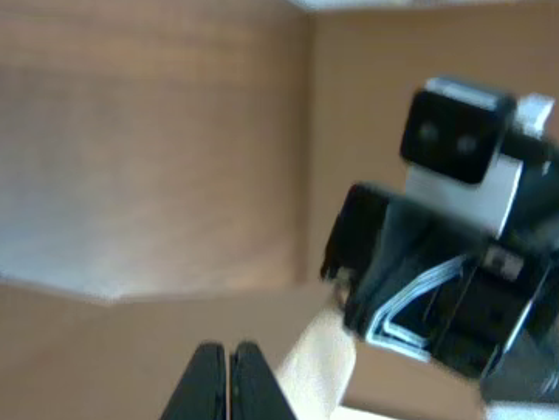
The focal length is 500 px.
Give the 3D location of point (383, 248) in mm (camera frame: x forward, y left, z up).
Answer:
(223, -44, -16)

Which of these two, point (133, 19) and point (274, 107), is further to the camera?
point (274, 107)

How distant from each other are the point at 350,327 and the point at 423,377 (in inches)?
37.08

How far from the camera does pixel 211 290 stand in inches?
25.17

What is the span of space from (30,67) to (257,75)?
41.2cm

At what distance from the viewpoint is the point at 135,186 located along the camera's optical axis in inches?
18.33

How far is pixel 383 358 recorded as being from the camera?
3.511 feet

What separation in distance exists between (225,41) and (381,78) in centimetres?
42.4

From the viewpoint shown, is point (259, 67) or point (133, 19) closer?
point (133, 19)

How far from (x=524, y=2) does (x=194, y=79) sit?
621 millimetres

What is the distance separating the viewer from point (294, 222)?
935 millimetres

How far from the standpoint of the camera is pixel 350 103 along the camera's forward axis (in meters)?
0.97

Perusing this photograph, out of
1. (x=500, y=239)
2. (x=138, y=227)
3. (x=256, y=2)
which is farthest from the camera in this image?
(x=256, y=2)

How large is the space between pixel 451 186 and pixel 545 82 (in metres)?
0.74

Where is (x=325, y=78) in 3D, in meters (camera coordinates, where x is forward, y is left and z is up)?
(0.974, -0.088, 0.255)

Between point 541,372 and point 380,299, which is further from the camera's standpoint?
point 541,372

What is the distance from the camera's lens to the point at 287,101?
2.754ft

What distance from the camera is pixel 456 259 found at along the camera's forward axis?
9.09 inches

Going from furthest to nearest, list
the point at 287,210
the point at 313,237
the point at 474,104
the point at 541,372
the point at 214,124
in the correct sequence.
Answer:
1. the point at 313,237
2. the point at 287,210
3. the point at 214,124
4. the point at 541,372
5. the point at 474,104

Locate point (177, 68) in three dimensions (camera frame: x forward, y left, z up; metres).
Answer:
(0.515, 0.108, 0.148)

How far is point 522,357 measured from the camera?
318 mm

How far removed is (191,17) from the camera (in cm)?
52.8

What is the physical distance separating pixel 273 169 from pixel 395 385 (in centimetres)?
55.8
